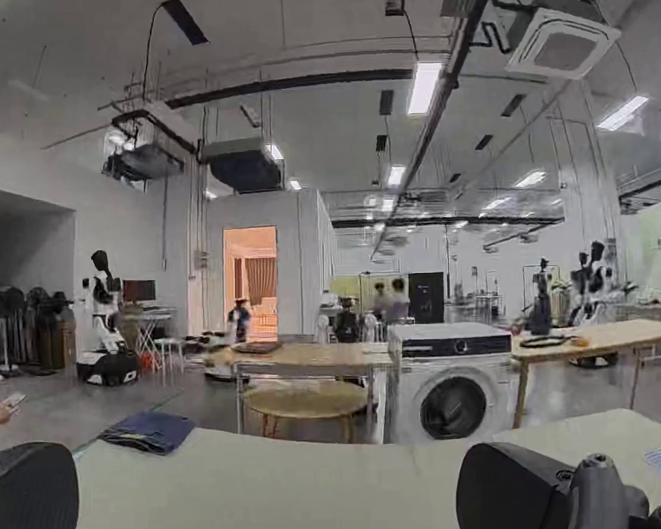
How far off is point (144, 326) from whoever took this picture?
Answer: Around 4.27 m.
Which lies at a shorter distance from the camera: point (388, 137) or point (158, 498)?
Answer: Point (158, 498).
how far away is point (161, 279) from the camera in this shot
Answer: Around 5.89 m.
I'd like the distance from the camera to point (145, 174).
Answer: Around 5.60 m.
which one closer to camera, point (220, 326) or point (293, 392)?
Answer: Point (293, 392).
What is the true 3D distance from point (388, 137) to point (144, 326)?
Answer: Around 7.38 m.
